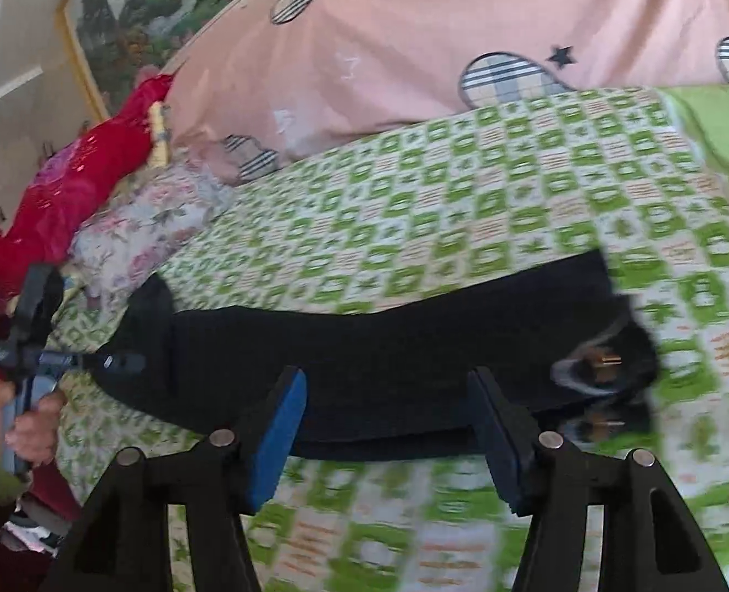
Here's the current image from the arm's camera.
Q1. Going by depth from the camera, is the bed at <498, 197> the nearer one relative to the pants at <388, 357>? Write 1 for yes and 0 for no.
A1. 0

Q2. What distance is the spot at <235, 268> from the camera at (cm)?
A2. 49.3 cm

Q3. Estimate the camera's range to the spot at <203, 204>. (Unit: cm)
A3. 71.7 cm

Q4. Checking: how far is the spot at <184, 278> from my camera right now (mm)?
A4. 567 mm

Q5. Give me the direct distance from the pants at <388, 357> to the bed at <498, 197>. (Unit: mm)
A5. 222 mm

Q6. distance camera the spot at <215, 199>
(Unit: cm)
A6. 74.0 cm

